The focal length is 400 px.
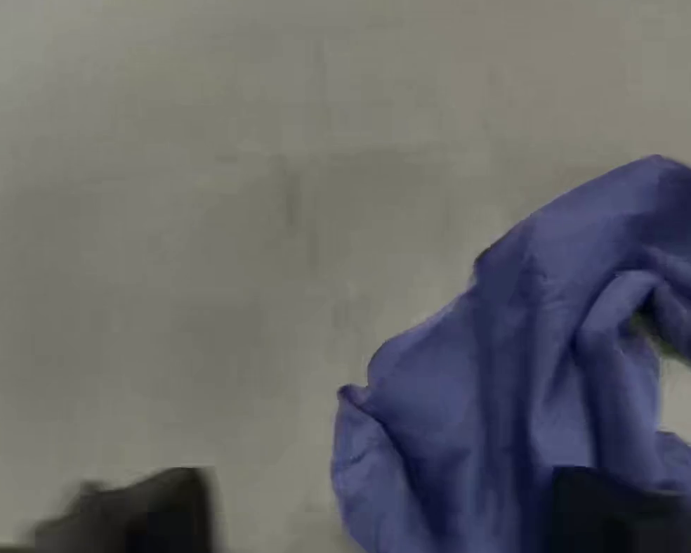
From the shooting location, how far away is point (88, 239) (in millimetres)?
176

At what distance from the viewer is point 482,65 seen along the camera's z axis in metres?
0.209

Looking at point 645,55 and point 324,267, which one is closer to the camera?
point 324,267

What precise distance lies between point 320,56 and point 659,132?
21.3 cm

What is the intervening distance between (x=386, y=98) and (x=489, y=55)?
0.268 feet

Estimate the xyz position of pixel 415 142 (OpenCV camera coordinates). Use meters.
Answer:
(0.033, -0.064, 0.182)

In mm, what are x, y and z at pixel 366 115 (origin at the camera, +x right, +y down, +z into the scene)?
(10, -82, 193)

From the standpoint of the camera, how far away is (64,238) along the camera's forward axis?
178mm

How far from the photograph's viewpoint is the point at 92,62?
25.3 cm

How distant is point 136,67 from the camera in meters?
0.237

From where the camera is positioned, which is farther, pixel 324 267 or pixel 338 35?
pixel 338 35

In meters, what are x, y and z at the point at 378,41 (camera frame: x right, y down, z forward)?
(0.018, -0.148, 0.224)

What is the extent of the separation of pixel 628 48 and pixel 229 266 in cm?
32.1

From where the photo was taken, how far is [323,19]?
241 millimetres

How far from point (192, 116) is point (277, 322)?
0.434 ft

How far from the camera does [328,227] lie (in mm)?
165

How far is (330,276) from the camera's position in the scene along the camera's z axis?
158 mm

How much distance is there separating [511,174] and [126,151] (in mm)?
203

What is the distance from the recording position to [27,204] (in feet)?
0.629

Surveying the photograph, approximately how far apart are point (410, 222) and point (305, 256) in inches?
1.80

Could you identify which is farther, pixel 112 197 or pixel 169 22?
pixel 169 22
